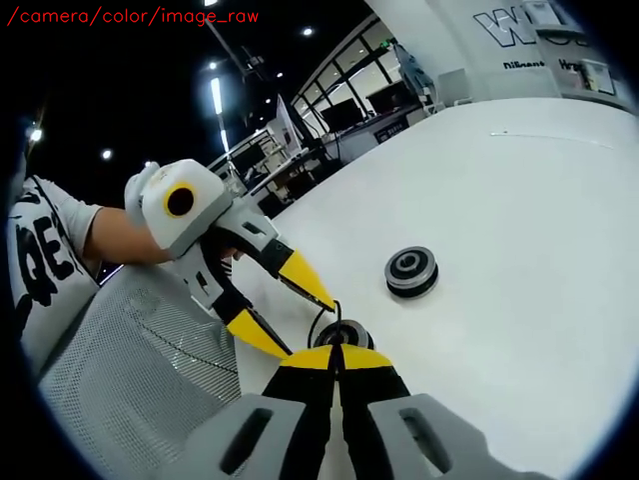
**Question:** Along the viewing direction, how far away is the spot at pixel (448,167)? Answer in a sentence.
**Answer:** In this image, the depth of the spot at pixel (448,167) is roughly 11.4 in.

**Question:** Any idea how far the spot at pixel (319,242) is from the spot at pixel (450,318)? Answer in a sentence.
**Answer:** The distance from the spot at pixel (319,242) to the spot at pixel (450,318) is 9.1 in.

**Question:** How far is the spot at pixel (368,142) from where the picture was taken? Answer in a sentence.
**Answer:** Seen from the camera, the spot at pixel (368,142) lies at a depth of 74.7 in.

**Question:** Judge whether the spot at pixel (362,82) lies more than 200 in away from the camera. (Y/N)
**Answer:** N.

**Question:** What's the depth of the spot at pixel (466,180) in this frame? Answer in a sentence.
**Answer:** Seen from the camera, the spot at pixel (466,180) lies at a depth of 9.1 in.

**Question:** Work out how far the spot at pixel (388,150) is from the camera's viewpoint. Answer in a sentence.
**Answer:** Judging by eye, the spot at pixel (388,150) is 22.6 in from the camera.

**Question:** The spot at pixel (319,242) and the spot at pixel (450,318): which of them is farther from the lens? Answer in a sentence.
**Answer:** Comparing the spot at pixel (450,318) and the spot at pixel (319,242), the more distant object is the spot at pixel (319,242).

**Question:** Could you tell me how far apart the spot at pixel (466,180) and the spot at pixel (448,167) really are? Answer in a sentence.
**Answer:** A straight line from the spot at pixel (466,180) to the spot at pixel (448,167) would be 2.8 in long.

